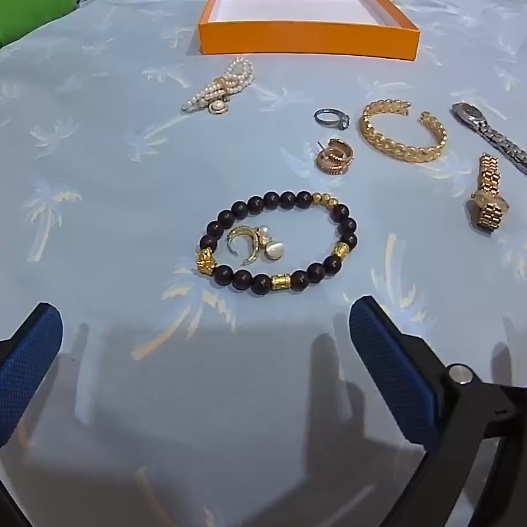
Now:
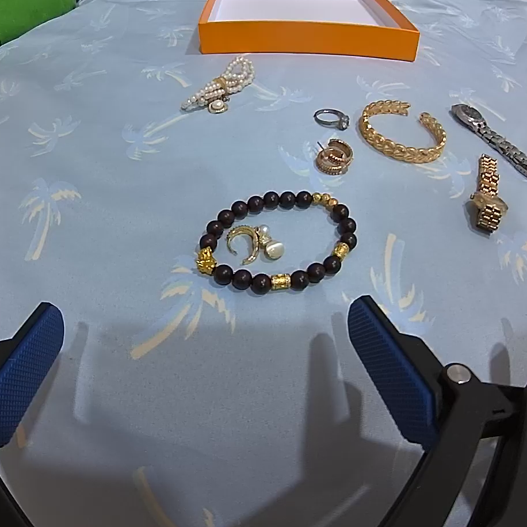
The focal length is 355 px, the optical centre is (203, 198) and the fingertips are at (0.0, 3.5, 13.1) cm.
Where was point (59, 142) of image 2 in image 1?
[60, 144]
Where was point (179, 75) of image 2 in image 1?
[179, 76]
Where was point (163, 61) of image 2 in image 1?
[164, 62]
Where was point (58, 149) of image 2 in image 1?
[60, 151]
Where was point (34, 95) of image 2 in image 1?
[35, 97]
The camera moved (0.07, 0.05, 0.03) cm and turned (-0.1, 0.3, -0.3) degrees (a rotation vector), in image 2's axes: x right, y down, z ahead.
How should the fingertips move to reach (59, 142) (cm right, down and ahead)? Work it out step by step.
In image 1: (60, 144)
Lens distortion: too large to triangulate
Depth: about 23.2 cm
Right of the camera: about -10.1 cm
Down from the camera: about -3.9 cm
From the fingertips = (right, down, depth) - fingertips = (-10.1, -3.9, 23.2) - (0.0, 3.5, 13.1) = (-10.1, -7.4, 10.1) cm
Would the fingertips close on that exact spot? no
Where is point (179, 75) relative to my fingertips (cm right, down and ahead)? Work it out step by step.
In image 1: (179, 76)
Lens distortion: small
With the camera's turn undone = (179, 76) rotated by (0.1, -0.3, 0.3) degrees = (178, 75)
Parallax in x = 178 - 179 = -1 px, too small to triangulate
Depth: about 28.1 cm
Right of the camera: about -2.0 cm
Down from the camera: about -10.2 cm
From the fingertips = (right, down, depth) - fingertips = (-2.0, -10.2, 28.1) - (0.0, 3.5, 13.1) = (-2.0, -13.7, 15.0) cm
Would the fingertips close on that exact spot? no
